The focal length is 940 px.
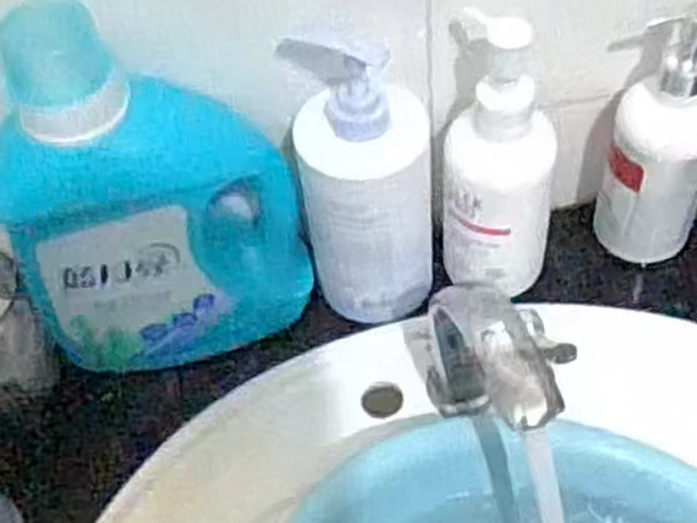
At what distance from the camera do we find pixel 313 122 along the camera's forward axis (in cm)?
56.2

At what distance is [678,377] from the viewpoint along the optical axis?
64.4 cm

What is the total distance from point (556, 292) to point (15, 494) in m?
0.42

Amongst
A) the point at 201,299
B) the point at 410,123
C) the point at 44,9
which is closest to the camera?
the point at 44,9

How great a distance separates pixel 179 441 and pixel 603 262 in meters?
0.35

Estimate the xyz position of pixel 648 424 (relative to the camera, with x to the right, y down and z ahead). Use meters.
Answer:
(0.207, 0.112, 0.640)

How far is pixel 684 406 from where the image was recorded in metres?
0.64

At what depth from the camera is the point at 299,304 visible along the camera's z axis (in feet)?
2.12

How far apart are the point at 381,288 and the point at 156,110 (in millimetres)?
192

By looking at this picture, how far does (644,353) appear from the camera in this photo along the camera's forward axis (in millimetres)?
654

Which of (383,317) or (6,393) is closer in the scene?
(6,393)

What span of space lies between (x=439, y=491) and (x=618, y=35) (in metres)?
0.31

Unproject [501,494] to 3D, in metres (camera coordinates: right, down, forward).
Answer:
(0.094, 0.143, 0.575)

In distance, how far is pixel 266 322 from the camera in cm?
64.3

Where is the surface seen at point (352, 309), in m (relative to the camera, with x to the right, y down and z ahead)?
(0.003, 0.034, 0.653)

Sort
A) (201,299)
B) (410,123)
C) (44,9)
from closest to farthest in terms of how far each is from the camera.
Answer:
(44,9)
(410,123)
(201,299)

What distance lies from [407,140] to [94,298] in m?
0.22

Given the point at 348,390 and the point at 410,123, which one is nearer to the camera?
the point at 410,123

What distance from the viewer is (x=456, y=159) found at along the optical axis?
23.26 inches

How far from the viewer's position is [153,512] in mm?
579

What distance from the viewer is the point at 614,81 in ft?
2.00

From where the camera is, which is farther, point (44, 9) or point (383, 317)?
point (383, 317)

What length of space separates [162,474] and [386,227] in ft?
0.69
